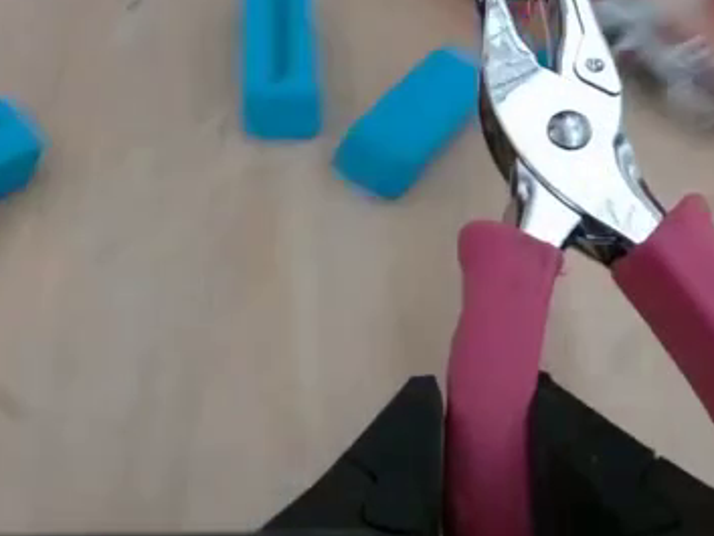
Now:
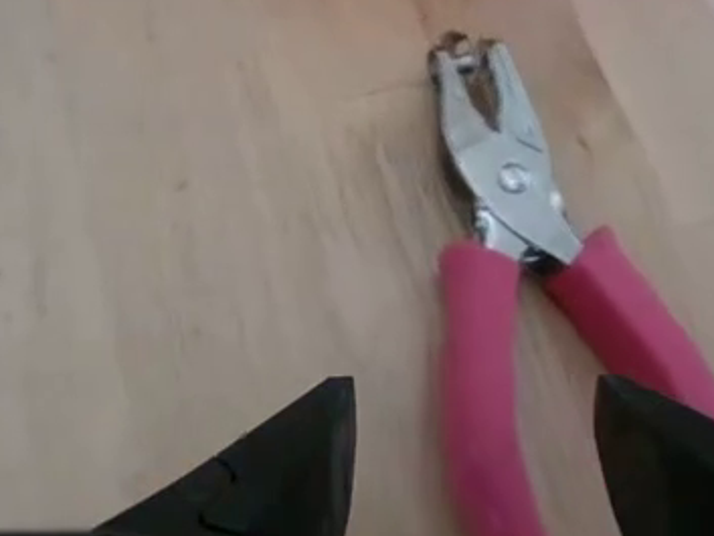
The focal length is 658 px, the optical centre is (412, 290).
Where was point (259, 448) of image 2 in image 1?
on the gripper
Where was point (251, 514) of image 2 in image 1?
on the gripper
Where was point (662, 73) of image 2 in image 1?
out of view
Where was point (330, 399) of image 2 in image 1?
on the gripper
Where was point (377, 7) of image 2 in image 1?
out of view
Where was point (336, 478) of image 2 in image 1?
on the gripper
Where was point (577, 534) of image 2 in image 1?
out of view
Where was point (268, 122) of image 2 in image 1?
out of view
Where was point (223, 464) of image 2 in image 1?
on the gripper
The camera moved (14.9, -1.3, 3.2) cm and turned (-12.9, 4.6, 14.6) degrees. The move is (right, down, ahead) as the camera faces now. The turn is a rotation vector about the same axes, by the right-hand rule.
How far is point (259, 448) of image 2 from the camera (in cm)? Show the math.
Match in image 1: it moves with the camera, so can't triangulate
Depth ~ 7.7 cm
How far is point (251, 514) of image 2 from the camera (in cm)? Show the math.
Match in image 1: it moves with the camera, so can't triangulate
Depth ~ 6.2 cm
